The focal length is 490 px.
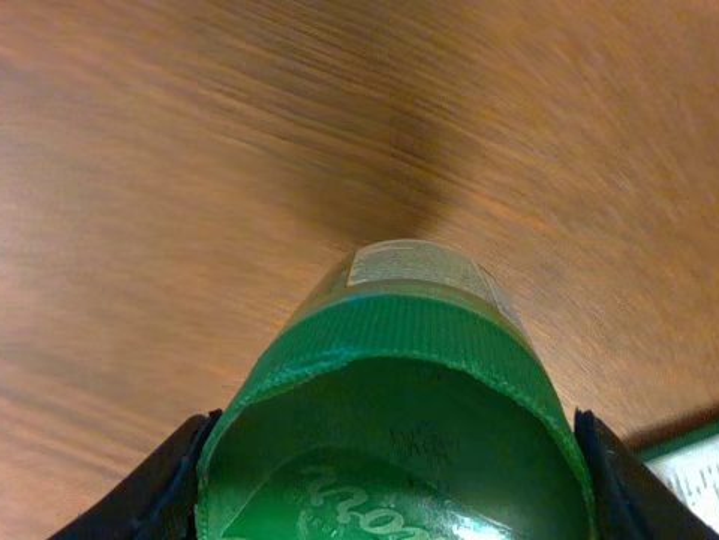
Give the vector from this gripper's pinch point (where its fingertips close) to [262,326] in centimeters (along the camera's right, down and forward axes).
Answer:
(-4.6, -1.0, 11.8)

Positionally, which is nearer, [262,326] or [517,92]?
[517,92]

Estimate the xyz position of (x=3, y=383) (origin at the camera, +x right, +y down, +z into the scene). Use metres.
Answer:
(-0.161, 0.051, 0.227)

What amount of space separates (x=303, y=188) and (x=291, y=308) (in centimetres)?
5.1

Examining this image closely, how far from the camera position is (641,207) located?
0.626ft

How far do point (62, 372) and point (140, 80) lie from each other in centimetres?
13.3

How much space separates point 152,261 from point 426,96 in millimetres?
132

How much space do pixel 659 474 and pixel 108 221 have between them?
264 mm

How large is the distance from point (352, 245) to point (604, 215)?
0.340 feet

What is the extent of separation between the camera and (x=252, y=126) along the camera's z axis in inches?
7.62

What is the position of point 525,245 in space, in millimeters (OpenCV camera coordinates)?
(69, -10, 197)

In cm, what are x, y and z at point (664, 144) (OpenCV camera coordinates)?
(12.1, -5.0, 18.5)

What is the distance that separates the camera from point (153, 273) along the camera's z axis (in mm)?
210

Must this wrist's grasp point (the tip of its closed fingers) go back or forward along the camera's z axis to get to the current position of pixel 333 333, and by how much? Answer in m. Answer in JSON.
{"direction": "back", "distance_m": 0.018}

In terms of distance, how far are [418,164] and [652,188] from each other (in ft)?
0.311

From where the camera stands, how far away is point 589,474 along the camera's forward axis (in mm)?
77

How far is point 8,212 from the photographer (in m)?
0.208

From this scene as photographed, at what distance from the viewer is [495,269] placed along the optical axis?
7.89 inches

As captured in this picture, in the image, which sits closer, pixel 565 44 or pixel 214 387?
pixel 565 44

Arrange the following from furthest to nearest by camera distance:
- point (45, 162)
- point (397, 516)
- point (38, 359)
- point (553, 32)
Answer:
point (38, 359)
point (45, 162)
point (553, 32)
point (397, 516)

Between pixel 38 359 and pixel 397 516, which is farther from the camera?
pixel 38 359

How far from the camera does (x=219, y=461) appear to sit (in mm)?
79

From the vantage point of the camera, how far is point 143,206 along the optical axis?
0.204 meters

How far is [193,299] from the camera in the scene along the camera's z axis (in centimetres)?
21.2

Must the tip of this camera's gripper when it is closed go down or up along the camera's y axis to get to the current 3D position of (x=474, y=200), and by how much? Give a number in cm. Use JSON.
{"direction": "up", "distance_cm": 6.3}

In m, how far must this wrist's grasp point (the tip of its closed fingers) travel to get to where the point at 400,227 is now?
0.117

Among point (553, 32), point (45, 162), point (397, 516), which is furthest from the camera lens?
point (45, 162)
